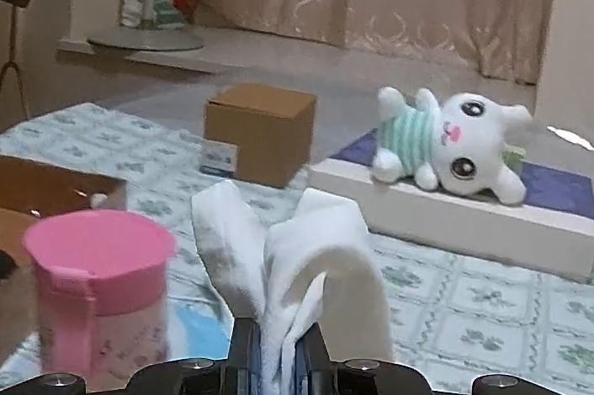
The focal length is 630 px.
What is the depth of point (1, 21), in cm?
178.9
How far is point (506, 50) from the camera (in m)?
2.08
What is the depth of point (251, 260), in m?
0.14
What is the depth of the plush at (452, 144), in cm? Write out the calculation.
Real size ≈ 15.6 cm
Opposite edges: (377, 137), (507, 150)
Size in the image = sqrt((507 - 377)^2 + (150 - 137)^2) = 131 px
Depth = focal length * real size / size in the image = 630 * 15.6 / 131 = 75.0 cm
